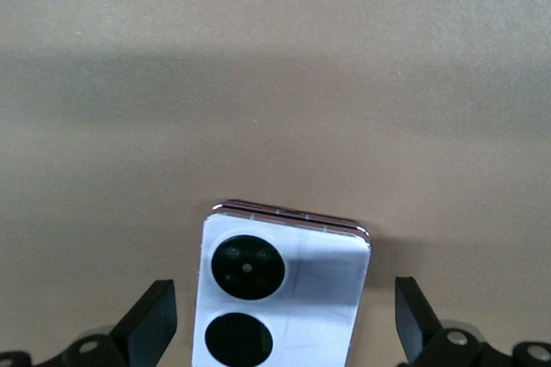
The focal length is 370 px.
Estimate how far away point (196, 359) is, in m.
0.167
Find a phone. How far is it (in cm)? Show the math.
Pixel: (283, 272)
Opposite edges: (199, 281), (357, 307)
Apparent size = sqrt((357 - 199)^2 + (307 - 281)^2) = 160 px
True size: about 6.8 cm
Depth = focal length * true size / apparent size = 370 * 6.8 / 160 = 15.7 cm
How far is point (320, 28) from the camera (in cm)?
14.7
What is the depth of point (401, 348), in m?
0.182
